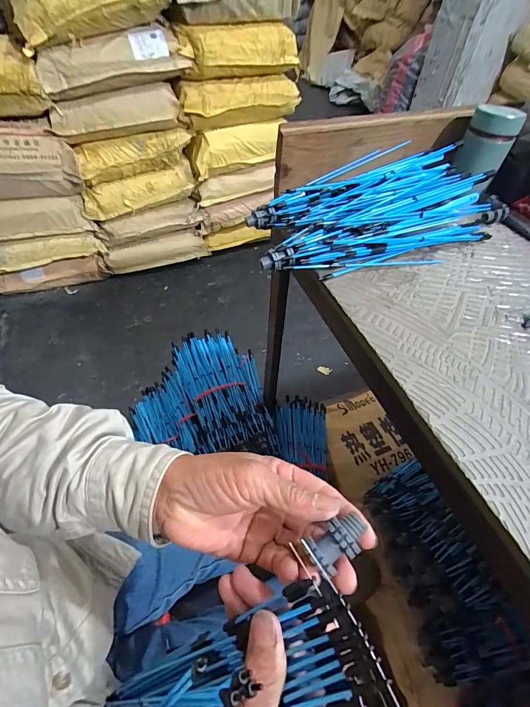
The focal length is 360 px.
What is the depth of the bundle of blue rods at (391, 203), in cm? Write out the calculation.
Endpoints: (263, 269), (486, 173)
Real size ≈ 31.2 cm
Size in pixels = √((486 - 263)² + (269 - 173)²) = 243 px
Depth = focal length × real size / size in pixels = 360 × 31.2 / 243 = 46.2 cm
